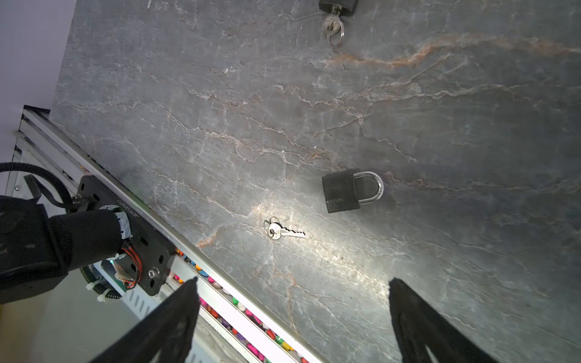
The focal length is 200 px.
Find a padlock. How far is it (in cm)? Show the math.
Location: (339, 192)
Endpoints: (324, 194), (383, 184)
Apparent span = sqrt((383 - 324)^2 + (194 - 184)^2) = 60 px
Actual span: about 5.2 cm
Depth = focal length * actual span / apparent span = 200 * 5.2 / 60 = 17.3 cm
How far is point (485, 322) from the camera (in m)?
0.157
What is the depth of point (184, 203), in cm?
25.6
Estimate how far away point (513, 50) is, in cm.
15.0
